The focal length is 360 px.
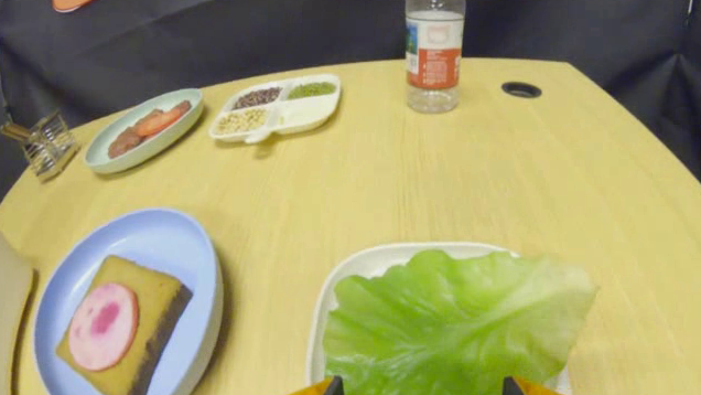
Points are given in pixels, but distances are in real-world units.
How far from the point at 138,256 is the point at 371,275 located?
0.20 m

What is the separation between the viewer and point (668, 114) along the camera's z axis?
563 millimetres

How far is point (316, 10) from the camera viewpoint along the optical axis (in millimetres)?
601

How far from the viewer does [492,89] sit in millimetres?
432

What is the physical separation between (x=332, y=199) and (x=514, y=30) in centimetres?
61.8

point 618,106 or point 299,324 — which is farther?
point 618,106

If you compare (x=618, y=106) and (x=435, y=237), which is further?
(x=618, y=106)

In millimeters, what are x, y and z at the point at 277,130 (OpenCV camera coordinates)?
(-83, -84, 380)

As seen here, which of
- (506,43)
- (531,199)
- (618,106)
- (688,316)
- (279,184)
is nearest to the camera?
(688,316)

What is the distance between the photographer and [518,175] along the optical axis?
286 millimetres

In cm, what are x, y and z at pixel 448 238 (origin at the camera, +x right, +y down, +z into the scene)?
(6.7, 3.3, 23.9)

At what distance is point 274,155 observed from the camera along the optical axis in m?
0.36

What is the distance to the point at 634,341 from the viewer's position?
146 mm

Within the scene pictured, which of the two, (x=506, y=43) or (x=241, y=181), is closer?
(x=241, y=181)

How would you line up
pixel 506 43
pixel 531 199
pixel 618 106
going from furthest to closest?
pixel 506 43 → pixel 618 106 → pixel 531 199

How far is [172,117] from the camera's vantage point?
451 millimetres

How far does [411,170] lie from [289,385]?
222 millimetres

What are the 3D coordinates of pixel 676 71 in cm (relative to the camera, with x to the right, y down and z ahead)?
(71.0, -37.6, 50.4)

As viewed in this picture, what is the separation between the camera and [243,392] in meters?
0.17

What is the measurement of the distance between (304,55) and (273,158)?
16.59 inches

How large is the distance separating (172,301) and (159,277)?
0.081 feet

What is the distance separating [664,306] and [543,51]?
0.69 metres

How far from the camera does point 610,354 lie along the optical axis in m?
0.15
